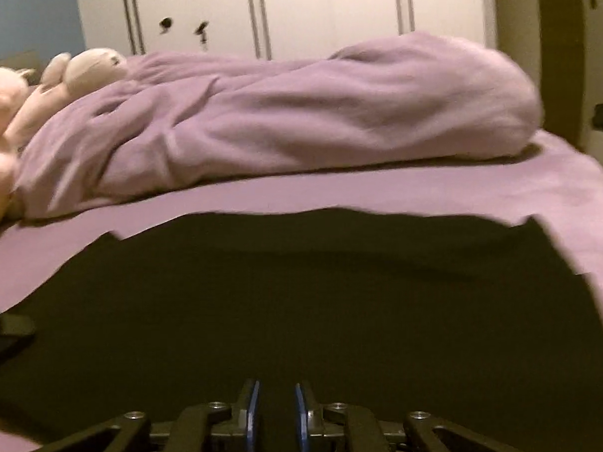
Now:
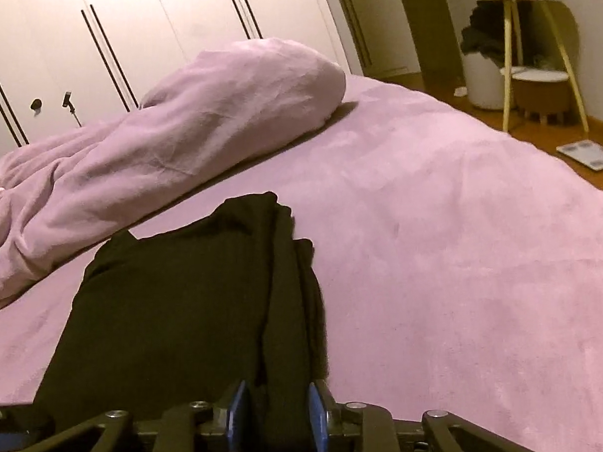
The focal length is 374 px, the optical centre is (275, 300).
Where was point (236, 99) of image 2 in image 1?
[463, 95]
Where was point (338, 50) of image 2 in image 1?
hidden
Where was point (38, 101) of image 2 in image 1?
[169, 20]
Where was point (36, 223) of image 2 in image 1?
[191, 127]
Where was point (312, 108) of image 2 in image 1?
[520, 136]
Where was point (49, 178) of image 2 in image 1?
[207, 89]
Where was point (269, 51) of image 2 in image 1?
[498, 65]
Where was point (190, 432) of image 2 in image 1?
on the gripper
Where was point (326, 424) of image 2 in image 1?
on the gripper
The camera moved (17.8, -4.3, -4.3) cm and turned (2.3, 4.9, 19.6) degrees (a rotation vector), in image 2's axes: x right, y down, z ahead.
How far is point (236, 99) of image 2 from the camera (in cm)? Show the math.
In image 1: (463, 95)
Lens distortion: too large to triangulate
Depth ≈ 49.2 cm
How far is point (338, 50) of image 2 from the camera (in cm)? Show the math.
In image 1: hidden, so can't triangulate
Depth ≈ 170.9 cm
